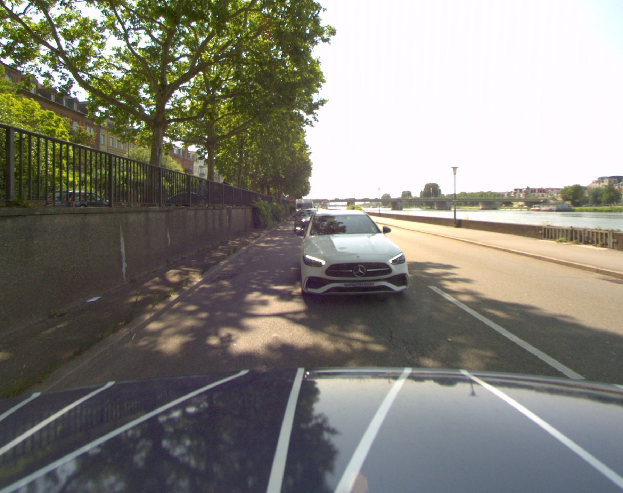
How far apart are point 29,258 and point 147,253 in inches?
114

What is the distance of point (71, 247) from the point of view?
4594mm

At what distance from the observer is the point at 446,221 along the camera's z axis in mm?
22465

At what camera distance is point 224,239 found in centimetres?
1311

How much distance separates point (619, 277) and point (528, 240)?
7246 mm

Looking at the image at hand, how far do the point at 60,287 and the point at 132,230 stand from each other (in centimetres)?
198

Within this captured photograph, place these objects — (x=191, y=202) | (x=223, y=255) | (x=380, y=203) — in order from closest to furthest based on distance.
(x=191, y=202)
(x=223, y=255)
(x=380, y=203)

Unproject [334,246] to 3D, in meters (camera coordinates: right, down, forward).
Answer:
(0.42, -0.03, 6.04)

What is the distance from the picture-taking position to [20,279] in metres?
3.76

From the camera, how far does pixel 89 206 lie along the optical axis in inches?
201

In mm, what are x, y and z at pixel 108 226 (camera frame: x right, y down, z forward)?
(-3569, -365, 5442)

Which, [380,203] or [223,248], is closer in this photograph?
[223,248]

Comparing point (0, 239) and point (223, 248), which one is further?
point (223, 248)

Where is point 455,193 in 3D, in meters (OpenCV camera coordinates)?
(9.30, -3.51, 20.53)

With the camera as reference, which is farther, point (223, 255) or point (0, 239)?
point (223, 255)

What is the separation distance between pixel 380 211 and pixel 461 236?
85.2 ft

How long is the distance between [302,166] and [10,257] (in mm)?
47227

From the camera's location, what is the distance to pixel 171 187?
8.22 m

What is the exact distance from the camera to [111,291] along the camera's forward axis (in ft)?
18.2

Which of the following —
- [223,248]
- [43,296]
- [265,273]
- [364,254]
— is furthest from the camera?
[223,248]

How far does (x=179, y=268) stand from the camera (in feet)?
27.1

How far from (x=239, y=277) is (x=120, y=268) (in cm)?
270

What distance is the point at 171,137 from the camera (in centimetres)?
2290
